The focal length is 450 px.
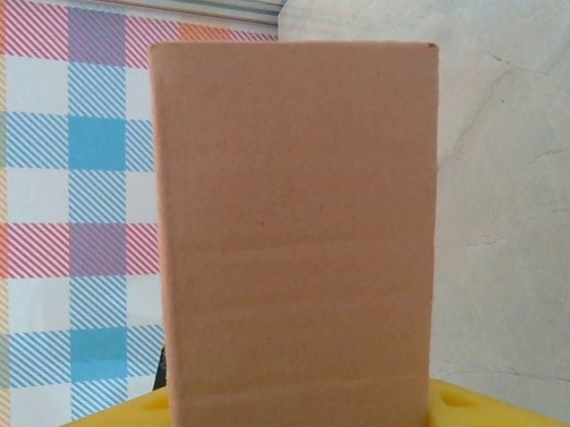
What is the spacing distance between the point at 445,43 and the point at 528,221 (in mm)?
152

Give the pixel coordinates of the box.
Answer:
(295,189)

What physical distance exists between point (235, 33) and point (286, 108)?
81.6cm

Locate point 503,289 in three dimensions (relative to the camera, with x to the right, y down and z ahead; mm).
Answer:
(135, 47, 266)

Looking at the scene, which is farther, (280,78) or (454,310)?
(454,310)

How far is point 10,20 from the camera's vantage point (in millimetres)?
715

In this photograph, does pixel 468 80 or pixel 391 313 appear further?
pixel 468 80

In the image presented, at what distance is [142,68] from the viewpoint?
76.9 cm

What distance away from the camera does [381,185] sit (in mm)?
67

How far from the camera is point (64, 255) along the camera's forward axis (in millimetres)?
722

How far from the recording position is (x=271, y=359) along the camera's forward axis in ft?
0.22

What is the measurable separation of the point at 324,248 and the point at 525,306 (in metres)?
0.23

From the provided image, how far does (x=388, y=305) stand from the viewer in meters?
0.07

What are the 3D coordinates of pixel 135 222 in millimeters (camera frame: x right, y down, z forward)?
(-250, 16, 755)

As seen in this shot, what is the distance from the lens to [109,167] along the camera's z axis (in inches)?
29.44

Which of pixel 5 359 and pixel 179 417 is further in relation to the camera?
pixel 5 359

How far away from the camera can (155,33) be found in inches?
30.61

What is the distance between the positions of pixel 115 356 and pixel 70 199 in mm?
267
